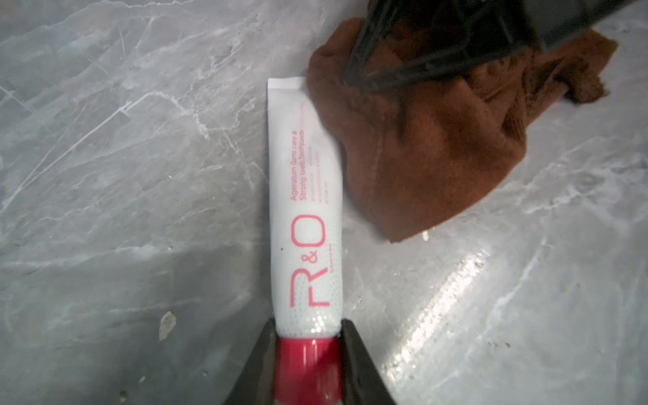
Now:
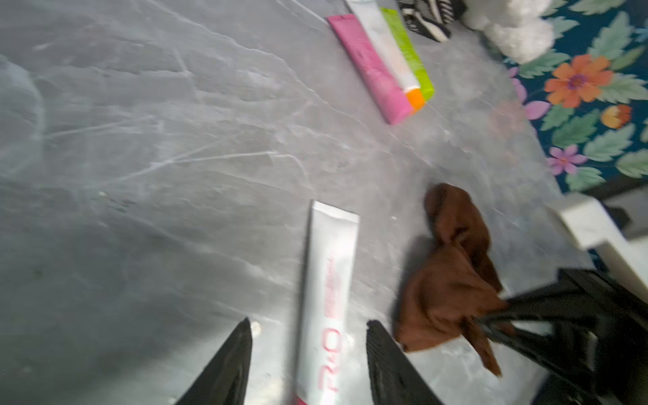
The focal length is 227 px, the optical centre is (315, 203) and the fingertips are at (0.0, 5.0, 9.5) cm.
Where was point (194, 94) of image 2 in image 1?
[23, 108]
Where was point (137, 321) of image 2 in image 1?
[33, 369]
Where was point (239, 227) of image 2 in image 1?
[112, 213]
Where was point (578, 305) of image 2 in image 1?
out of view
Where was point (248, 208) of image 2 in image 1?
[115, 185]
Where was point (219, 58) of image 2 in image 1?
[37, 55]
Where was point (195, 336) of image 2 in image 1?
[98, 361]
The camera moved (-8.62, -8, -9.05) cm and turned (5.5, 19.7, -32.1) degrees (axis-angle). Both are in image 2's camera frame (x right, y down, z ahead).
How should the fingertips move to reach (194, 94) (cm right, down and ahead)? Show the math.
Same point in image 1: (23, 108)
Lens distortion: small
Without the rotation = (23, 108) rotated by (-5.5, -19.7, 32.1) degrees = (-95, -170)
Disparity in x = -95 - 194 = -289 px
Pixels from centre = -95 - 315 = -410 px
Depth = (focal length · move right - pixels from centre · move ahead) / disparity = (227 · (-8.62) - (-410) · (-9.05)) / (-289) = (-1956.74 - 3710.5) / (-289) = -5667.24 / (-289) = 19.6 cm
Right of the camera ≈ -10.4 cm
Down from the camera ≈ -8.8 cm
Offset = (right, down, depth) - fingertips = (-10.4, -8.8, 19.6) - (0.0, 5.0, 9.5) = (-10.4, -13.8, 10.1) cm
Would the fingertips close on that exact spot? no
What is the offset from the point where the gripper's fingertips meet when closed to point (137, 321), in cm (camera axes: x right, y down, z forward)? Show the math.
Same point in image 1: (33, 369)
Lens distortion: small
Without the rotation = (33, 369) rotated by (-5.5, -19.7, 32.1) degrees = (-558, 176)
Disparity in x = -558 - 137 = -695 px
Pixels from centre = -558 - 315 = -873 px
Depth = (focal length · move right - pixels from centre · move ahead) / disparity = (227 · (-8.62) - (-873) · (-9.05)) / (-695) = (-1956.74 - 7900.65) / (-695) = -9857.39 / (-695) = 14.2 cm
Right of the camera ≈ -11.1 cm
Down from the camera ≈ 6.9 cm
Offset = (right, down, depth) - fingertips = (-11.1, 6.9, 14.2) - (0.0, 5.0, 9.5) = (-11.1, 1.9, 4.7) cm
Would the fingertips close on that exact spot? no
